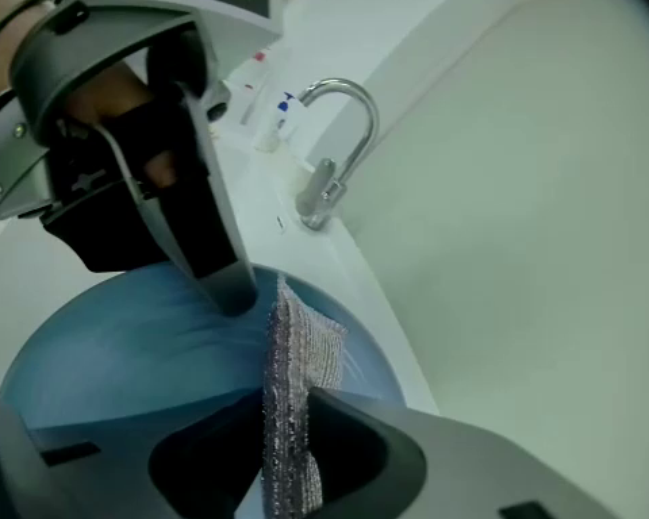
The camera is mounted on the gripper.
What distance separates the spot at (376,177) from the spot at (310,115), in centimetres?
29.5 centimetres

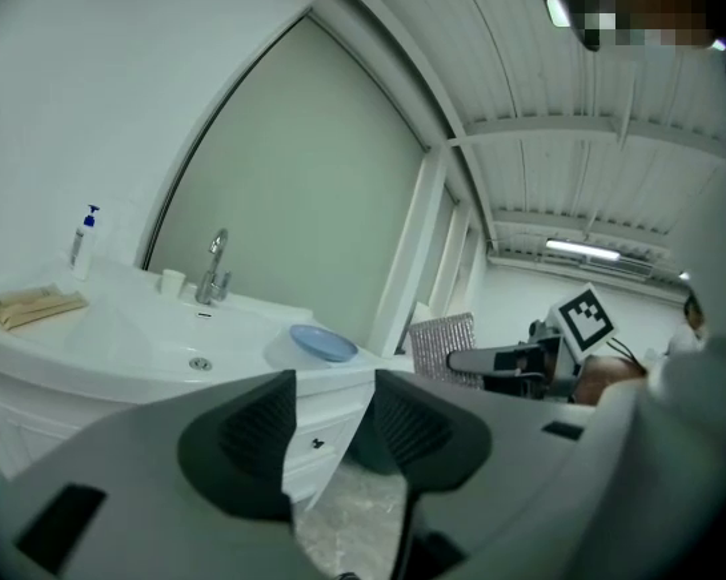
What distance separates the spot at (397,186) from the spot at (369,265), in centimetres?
69.8 centimetres

